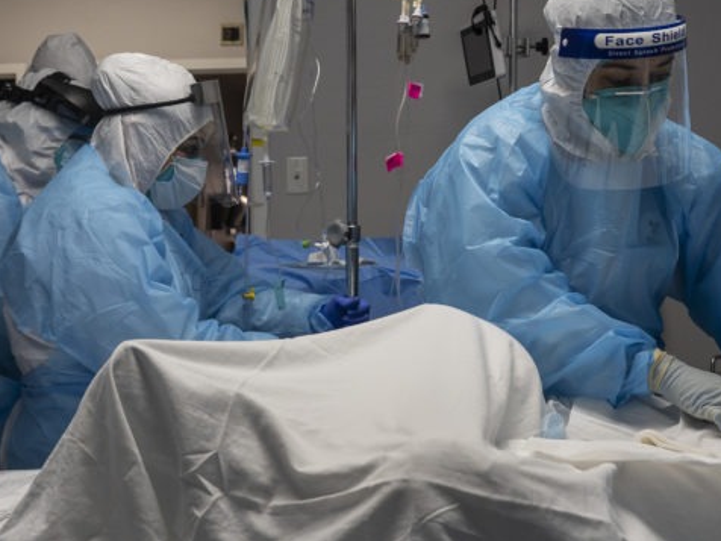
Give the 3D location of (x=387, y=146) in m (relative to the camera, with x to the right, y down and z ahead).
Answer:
(0.10, -0.47, 4.56)

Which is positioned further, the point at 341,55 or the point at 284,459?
the point at 341,55

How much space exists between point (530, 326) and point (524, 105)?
547mm

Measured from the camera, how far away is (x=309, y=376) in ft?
5.36

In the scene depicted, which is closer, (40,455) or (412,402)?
(412,402)

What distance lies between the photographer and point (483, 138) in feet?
8.38

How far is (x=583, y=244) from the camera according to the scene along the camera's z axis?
2535 millimetres

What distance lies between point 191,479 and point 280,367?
25 centimetres

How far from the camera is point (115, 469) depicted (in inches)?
57.7

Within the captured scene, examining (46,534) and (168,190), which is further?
(168,190)

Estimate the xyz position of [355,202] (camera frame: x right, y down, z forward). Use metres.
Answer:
(-0.01, -0.16, 2.90)

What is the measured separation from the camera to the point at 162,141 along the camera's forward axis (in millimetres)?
3116

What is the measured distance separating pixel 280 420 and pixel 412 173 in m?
3.15

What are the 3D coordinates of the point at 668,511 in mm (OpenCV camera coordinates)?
(376, 294, 1506)

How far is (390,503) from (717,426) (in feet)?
3.36

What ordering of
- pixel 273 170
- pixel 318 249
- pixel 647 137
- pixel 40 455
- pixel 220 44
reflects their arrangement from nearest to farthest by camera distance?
pixel 647 137, pixel 40 455, pixel 318 249, pixel 273 170, pixel 220 44

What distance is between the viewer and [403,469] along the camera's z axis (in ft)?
4.55

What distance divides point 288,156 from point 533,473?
320 cm

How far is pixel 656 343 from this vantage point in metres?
2.57

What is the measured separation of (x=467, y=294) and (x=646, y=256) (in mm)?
399

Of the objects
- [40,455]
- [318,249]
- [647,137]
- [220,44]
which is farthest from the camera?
[220,44]

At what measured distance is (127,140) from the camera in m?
3.10

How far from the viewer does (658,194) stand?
2592 mm
